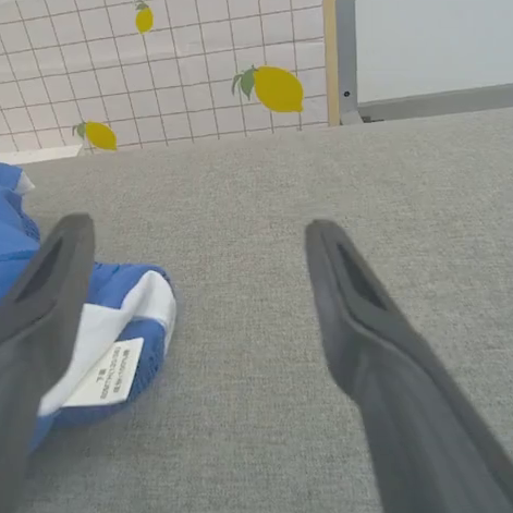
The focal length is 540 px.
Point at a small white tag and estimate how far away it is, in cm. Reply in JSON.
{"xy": [105, 387], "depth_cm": 18.9}
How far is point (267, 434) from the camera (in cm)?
20.5
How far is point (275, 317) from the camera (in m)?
0.253
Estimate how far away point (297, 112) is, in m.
0.935
